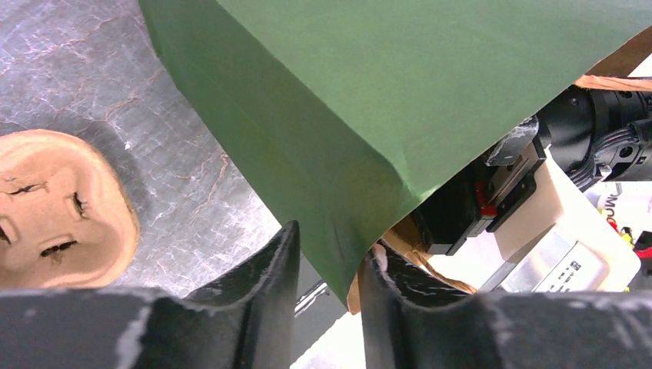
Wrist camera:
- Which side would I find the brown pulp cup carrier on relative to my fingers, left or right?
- left
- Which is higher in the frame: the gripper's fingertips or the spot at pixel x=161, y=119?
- The spot at pixel x=161, y=119 is higher in the frame.
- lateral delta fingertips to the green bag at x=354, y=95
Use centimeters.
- It's 0.9 centimetres to the right.
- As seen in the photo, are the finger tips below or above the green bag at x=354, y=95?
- In the photo, the finger tips are below the green bag at x=354, y=95.
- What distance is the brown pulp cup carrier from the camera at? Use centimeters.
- Around 23.6 centimetres.
